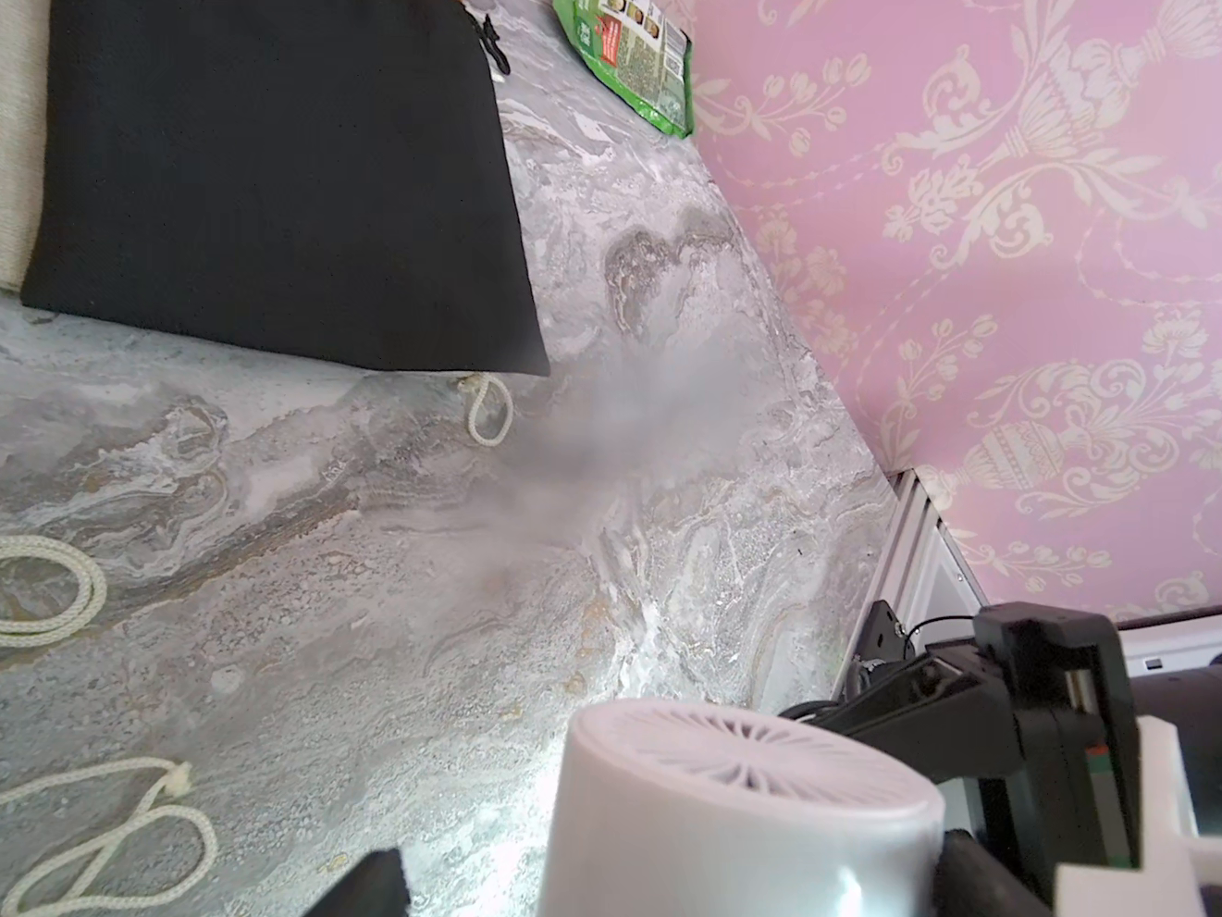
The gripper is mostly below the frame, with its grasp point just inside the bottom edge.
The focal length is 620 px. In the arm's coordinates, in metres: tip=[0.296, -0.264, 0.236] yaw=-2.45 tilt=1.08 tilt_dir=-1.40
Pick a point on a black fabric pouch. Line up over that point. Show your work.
Black fabric pouch: pixel (281, 204)
Where the gripper would land: (672, 874)
Error right in the image: about -0.062 m
Error up in the image: about 0.254 m
Image right, in the arm's axes = (cos(yaw), sin(yaw)) = (cos(-2.45), sin(-2.45)) = (-0.770, -0.638)
Image up, in the arm's axes = (-sin(yaw), cos(yaw)) = (0.638, -0.770)
Move = error right * image right + error up * image up = -0.062 * (-0.770, -0.638) + 0.254 * (0.638, -0.770) = (0.210, -0.156) m
New position = tip + move = (0.296, -0.264) + (0.210, -0.156) = (0.506, -0.420) m
Distance to move = sqrt(0.210^2 + (-0.156)^2) = 0.262 m
Lined up already (within 0.02 m)? 0.262 >= 0.02, so no
